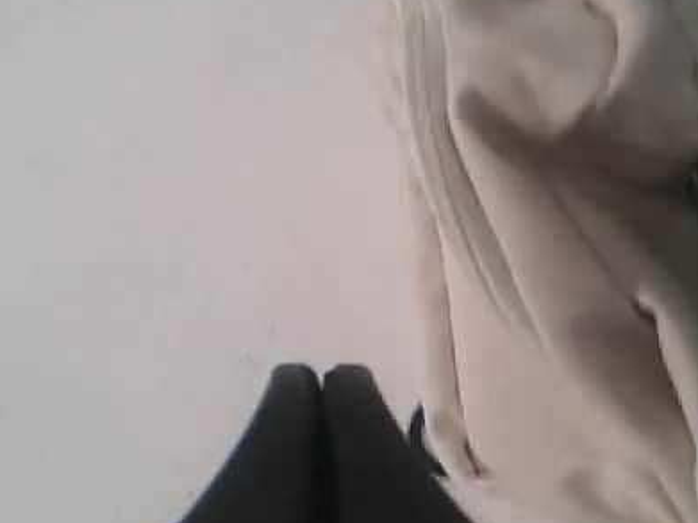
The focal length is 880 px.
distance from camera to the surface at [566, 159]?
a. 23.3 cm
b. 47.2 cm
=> a.
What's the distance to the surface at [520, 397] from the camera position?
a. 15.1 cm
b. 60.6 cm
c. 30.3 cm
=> c.
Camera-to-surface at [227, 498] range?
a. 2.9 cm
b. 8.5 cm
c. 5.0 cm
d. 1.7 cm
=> b.
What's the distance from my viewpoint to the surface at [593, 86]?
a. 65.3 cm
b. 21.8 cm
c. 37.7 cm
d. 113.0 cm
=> b.
